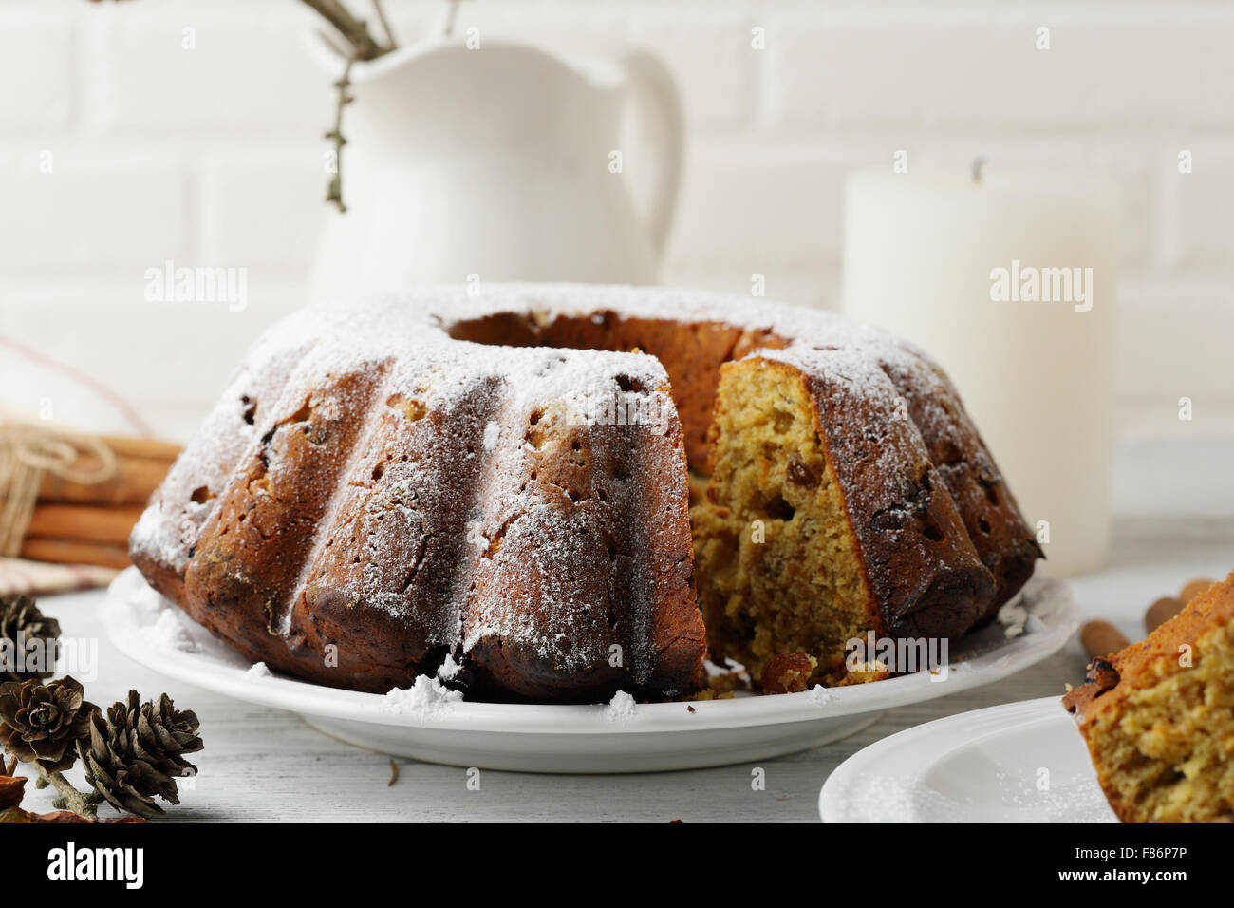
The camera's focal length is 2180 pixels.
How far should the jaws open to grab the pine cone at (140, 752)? ~29 mm
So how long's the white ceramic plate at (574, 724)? ~245 mm
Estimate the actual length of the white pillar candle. ~143 mm
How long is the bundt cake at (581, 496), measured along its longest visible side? ~239 mm
